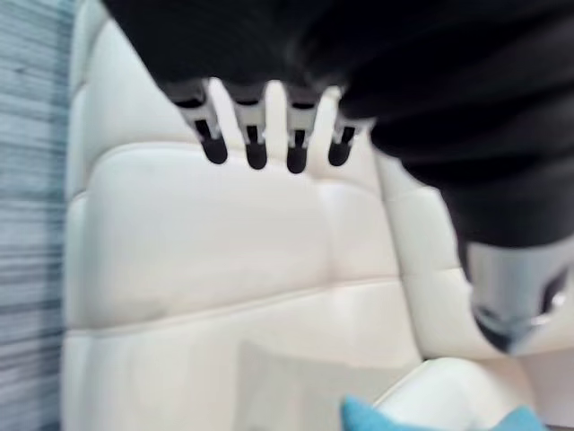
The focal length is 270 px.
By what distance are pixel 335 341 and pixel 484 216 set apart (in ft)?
1.084

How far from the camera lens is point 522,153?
0.077m

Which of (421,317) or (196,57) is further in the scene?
(421,317)

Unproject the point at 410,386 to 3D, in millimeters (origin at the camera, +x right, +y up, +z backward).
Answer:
(199, -279, -468)

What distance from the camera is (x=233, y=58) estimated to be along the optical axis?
6.1cm

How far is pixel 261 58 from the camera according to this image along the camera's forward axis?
0.061 m

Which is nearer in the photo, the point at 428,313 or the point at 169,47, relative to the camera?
the point at 169,47

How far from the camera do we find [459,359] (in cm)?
52.9

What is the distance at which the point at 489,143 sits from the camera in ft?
0.256

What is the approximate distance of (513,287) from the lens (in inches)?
4.17

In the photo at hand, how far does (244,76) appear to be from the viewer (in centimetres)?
6.9

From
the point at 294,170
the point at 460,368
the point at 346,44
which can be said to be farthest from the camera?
the point at 460,368

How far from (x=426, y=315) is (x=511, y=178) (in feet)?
1.849

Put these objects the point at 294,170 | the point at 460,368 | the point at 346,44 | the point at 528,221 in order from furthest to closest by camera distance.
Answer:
the point at 460,368 > the point at 294,170 > the point at 528,221 > the point at 346,44

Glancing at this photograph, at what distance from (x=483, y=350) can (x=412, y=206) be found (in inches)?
12.13

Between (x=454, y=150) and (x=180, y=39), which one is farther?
(x=454, y=150)

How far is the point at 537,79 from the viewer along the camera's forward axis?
63 mm

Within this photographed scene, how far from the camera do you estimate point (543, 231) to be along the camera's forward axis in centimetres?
8.4

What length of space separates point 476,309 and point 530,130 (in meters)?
0.093

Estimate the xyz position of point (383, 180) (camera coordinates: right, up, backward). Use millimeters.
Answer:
(212, 103, -647)

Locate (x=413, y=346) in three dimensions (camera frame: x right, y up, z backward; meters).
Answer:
(0.230, -0.236, -0.528)

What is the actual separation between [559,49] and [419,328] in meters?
0.608

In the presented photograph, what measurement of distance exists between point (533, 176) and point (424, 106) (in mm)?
37
